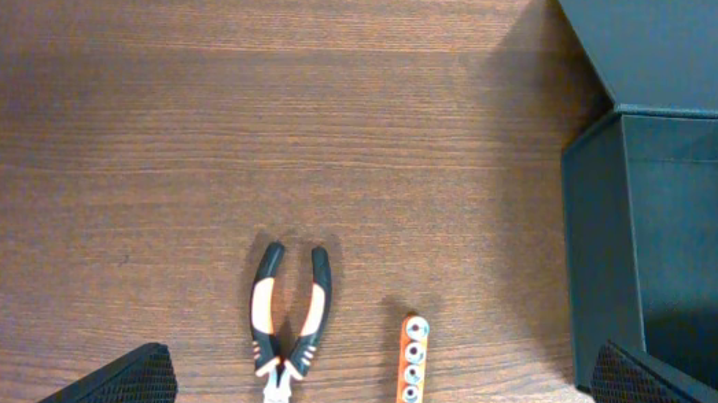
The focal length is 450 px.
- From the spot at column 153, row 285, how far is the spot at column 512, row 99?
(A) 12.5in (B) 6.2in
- (A) 12.5in
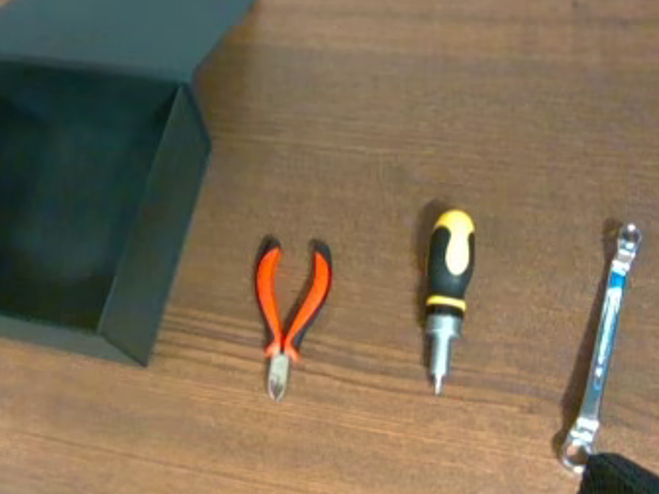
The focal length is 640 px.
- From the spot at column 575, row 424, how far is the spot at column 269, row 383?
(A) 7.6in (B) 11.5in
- (A) 7.6in
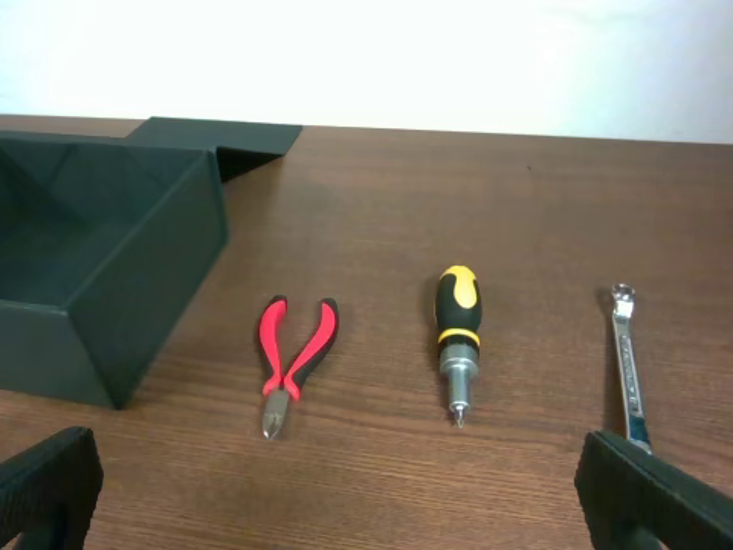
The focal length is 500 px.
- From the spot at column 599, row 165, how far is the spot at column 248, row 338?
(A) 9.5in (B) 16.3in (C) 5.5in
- (B) 16.3in
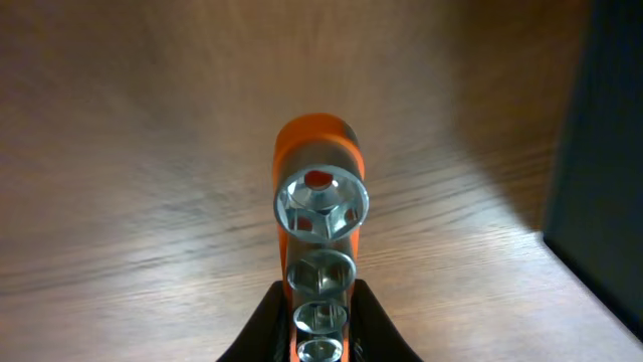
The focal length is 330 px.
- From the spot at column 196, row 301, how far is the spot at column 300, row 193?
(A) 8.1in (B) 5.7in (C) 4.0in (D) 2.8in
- (B) 5.7in
